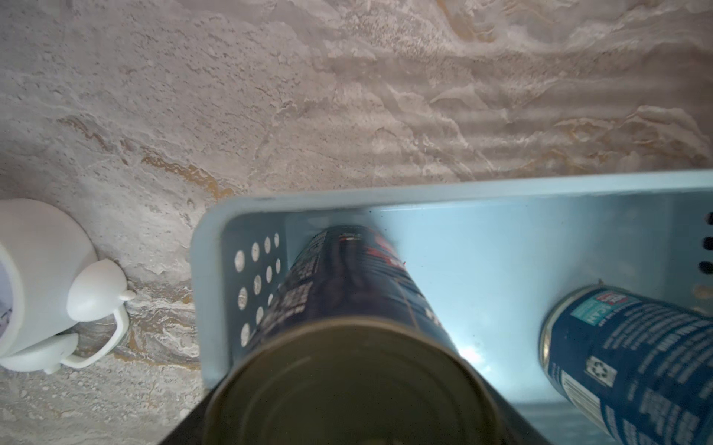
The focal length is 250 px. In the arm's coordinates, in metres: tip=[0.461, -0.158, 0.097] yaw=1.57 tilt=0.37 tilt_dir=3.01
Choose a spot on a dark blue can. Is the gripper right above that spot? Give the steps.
Dark blue can: pixel (627, 348)
Spot straight below the gripper: (344, 292)
Error right in the picture: about 0.149 m
Error up in the picture: about -0.015 m
Picture right, in the arm's axes = (cos(yaw), sin(yaw)) = (cos(1.57), sin(1.57)) = (0.001, 1.000)
Picture up, in the arm's axes = (-sin(yaw), cos(yaw)) = (-1.000, 0.001)
Move = error right * picture right + error up * picture up = 0.149 * (0.001, 1.000) + (-0.015) * (-1.000, 0.001) = (0.015, 0.149) m
Target = tip + move = (0.461, -0.158) + (0.015, 0.149) = (0.476, -0.009) m
Length of the move = sqrt(0.015^2 + 0.149^2) = 0.150 m
Lined up (within 0.02 m)? 0.150 >= 0.02, so no
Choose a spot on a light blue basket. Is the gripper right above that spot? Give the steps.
Light blue basket: pixel (498, 244)
Spot straight below the gripper: (344, 292)
Error right in the picture: about 0.106 m
Error up in the picture: about 0.030 m
Picture right, in the arm's axes = (cos(yaw), sin(yaw)) = (cos(1.57), sin(1.57)) = (0.001, 1.000)
Picture up, in the arm's axes = (-sin(yaw), cos(yaw)) = (-1.000, 0.001)
Move = error right * picture right + error up * picture up = 0.106 * (0.001, 1.000) + 0.030 * (-1.000, 0.001) = (-0.030, 0.106) m
Target = tip + move = (0.461, -0.158) + (-0.030, 0.106) = (0.431, -0.052) m
Length of the move = sqrt((-0.030)^2 + 0.106^2) = 0.110 m
Lined up (within 0.02 m)? 0.110 >= 0.02, so no
